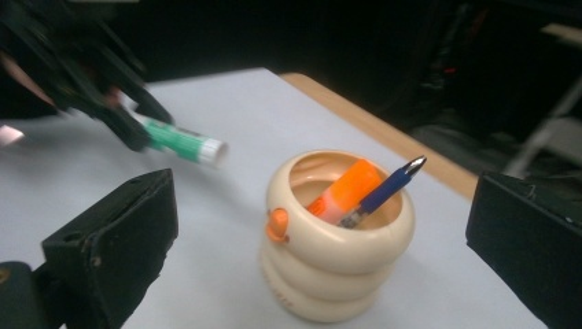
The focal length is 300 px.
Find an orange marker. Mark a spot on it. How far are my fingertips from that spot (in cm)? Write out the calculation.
Where the fingertips would meet: pixel (314, 181), depth: about 11.2 cm
Orange marker: pixel (341, 198), depth: about 21.9 cm
Ahead = object depth - fingertip depth = 21.9 - 11.2 = 10.7 cm
Right of the fingertips: about 2.8 cm
Down from the fingertips: about 1.8 cm
Distance = sqrt(ahead^2 + right^2 + down^2) = sqrt(10.7^2 + 2.8^2 + 1.8^2) = 11.2 cm
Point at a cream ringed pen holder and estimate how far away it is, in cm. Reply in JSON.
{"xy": [326, 262], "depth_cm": 17.2}
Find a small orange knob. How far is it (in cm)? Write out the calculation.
Position in the image: (275, 229)
Edge pixels: (276, 209), (276, 241)
Apparent size = 241 - 209 = 32 px
True size: about 2.0 cm
Distance = focal length * true size / apparent size = 300 * 2.0 / 32 = 18.8 cm
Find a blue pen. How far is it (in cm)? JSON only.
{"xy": [401, 177], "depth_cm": 19.8}
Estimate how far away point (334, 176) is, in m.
0.247
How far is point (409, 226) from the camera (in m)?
0.190
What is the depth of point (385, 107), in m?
1.523
